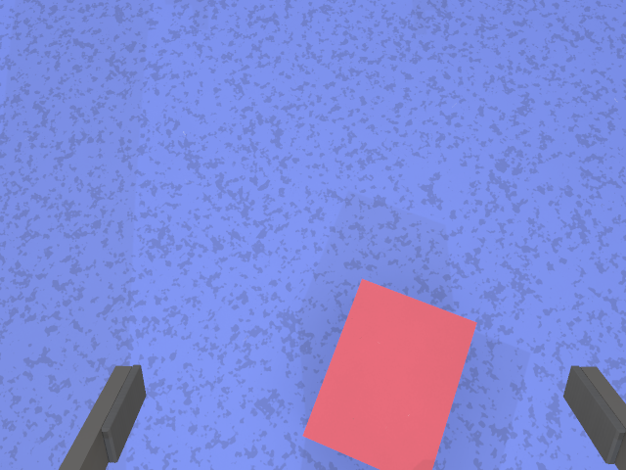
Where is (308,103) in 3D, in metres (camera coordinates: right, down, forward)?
(-0.003, -0.076, 0.288)

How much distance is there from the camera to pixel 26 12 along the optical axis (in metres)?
0.314

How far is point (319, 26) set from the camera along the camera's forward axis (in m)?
0.304

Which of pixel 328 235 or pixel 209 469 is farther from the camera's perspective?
pixel 328 235

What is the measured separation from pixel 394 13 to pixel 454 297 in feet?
0.576

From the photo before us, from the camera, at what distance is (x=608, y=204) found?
0.866 ft

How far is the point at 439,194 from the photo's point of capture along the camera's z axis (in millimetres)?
269

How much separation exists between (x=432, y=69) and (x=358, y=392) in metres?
0.190

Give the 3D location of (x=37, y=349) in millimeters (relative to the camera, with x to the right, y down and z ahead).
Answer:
(-138, 57, 251)

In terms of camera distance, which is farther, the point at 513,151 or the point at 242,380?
the point at 513,151

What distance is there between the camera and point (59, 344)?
252mm

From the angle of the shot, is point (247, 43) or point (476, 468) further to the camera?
point (247, 43)

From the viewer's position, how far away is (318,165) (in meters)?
0.276

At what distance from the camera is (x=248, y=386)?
243mm

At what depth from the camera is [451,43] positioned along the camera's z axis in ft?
0.974

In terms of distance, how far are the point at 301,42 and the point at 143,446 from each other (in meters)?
0.236

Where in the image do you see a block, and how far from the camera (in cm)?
(391, 381), 20.6 cm

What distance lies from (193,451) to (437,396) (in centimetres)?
11.7
